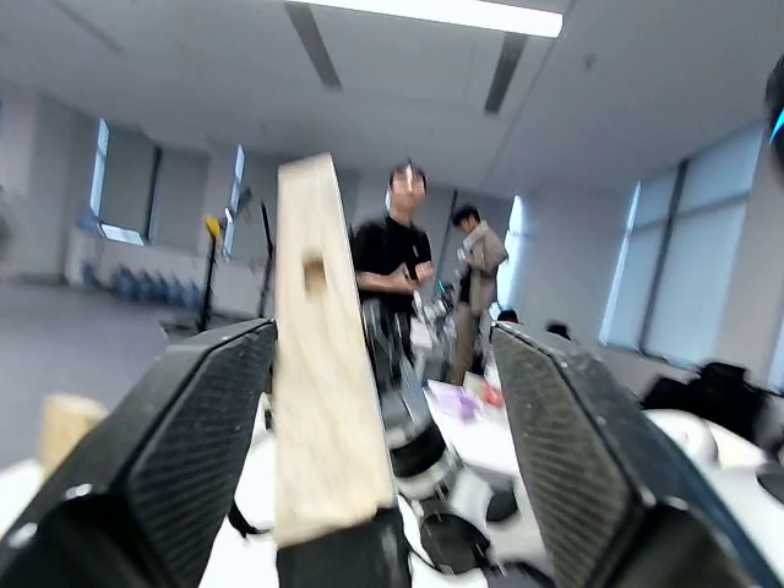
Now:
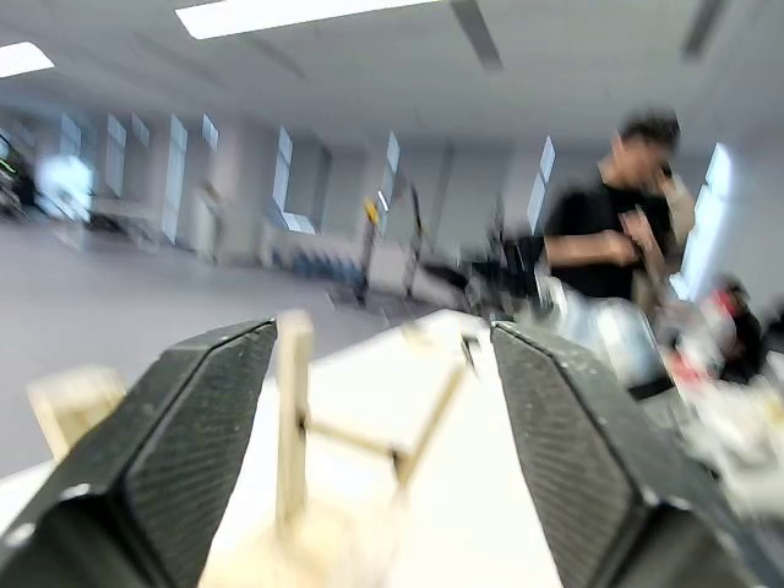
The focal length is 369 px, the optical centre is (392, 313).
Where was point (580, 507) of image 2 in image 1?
on the gripper
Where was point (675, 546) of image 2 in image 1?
on the gripper
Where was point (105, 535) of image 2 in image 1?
on the gripper
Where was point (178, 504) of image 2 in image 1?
on the gripper
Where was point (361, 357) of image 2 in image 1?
hidden
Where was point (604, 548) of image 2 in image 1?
on the gripper
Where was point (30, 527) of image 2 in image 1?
on the gripper
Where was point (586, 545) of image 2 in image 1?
on the gripper
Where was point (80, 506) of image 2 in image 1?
on the gripper
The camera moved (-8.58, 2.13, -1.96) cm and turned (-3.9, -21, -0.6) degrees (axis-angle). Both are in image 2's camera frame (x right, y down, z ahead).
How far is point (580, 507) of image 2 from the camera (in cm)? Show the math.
Match in image 1: it moves with the camera, so can't triangulate
Estimated depth ≈ 5.9 cm
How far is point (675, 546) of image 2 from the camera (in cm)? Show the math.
Match in image 1: it moves with the camera, so can't triangulate
Estimated depth ≈ 4.6 cm
